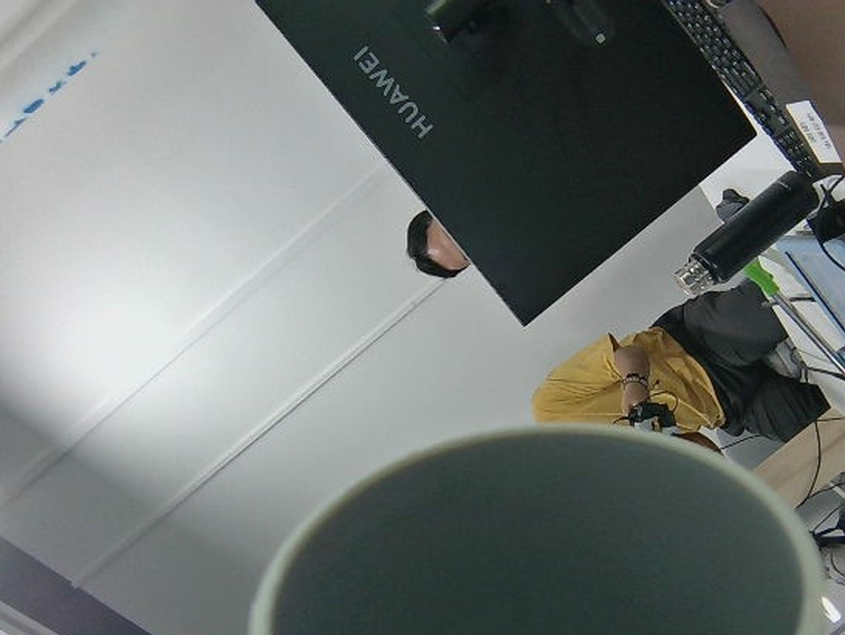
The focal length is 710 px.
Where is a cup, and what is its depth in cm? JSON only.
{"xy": [542, 584], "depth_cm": 14.5}
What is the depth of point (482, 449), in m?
0.137
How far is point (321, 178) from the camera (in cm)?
241.7
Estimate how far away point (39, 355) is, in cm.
242.3
